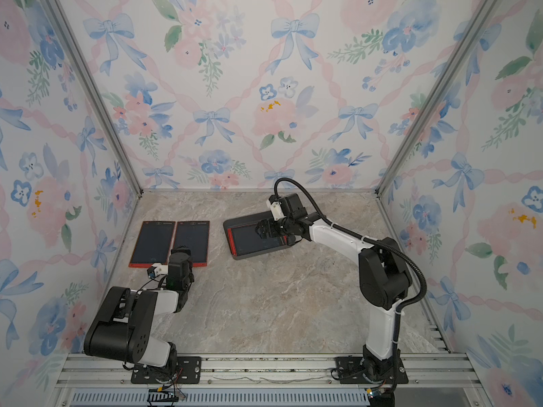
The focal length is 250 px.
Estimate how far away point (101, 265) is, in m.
0.963
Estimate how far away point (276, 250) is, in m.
1.019
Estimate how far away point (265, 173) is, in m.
1.193
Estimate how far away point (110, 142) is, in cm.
101.5
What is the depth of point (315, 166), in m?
1.167
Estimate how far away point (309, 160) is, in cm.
113.9
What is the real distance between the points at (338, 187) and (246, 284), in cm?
69.1
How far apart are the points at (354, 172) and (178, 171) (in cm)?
82.3
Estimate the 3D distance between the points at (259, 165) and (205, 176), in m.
0.261
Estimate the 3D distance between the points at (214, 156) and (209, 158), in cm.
2.7
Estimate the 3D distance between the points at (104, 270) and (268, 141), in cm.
83.6
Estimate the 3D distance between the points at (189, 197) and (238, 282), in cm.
49.0
